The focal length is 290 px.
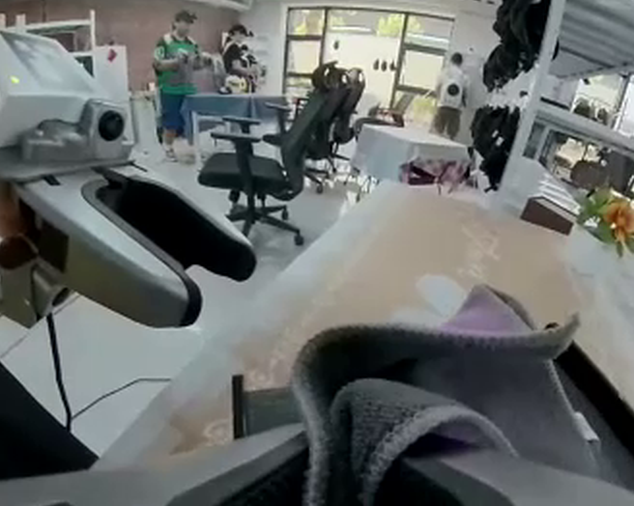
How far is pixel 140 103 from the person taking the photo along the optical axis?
366.9 cm

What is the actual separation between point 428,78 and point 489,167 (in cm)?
457.6

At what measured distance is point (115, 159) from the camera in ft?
0.540

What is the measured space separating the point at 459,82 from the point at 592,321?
4.997m

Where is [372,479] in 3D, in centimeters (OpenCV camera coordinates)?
(1.5, 6.5, 6.8)

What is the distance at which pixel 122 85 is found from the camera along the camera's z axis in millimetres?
3514

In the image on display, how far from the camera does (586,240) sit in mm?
354

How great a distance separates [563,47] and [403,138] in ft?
3.714

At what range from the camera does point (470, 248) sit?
1.333 ft

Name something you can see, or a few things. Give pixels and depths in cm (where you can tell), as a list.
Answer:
- box (627, 418)
- cloth (395, 425): 7.6 cm

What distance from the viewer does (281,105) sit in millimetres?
2458

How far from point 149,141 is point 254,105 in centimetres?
225.3

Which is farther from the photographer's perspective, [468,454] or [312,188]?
[312,188]

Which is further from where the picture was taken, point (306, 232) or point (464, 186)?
point (464, 186)

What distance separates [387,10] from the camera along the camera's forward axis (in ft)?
13.269

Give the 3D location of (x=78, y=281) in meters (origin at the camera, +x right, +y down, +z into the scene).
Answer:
(-0.104, 0.010, 0.110)

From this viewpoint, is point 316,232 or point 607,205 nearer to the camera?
point 607,205

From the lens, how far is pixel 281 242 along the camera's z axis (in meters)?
1.909
